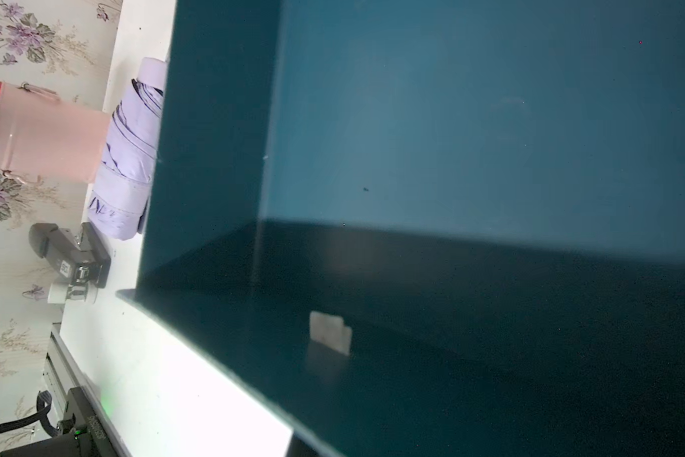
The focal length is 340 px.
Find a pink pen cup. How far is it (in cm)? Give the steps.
Position in the image: (46, 140)
Endpoints: (37, 175), (57, 96)
Size in the image = sqrt((57 - 37)**2 + (175 - 96)**2) = 81 px
Real size ~ 8.7 cm
Distance from the camera = focal length * real size / size in the image = 340 * 8.7 / 81 = 36.5 cm
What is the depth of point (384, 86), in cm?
11.9
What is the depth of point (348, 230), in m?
0.123
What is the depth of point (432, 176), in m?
0.102
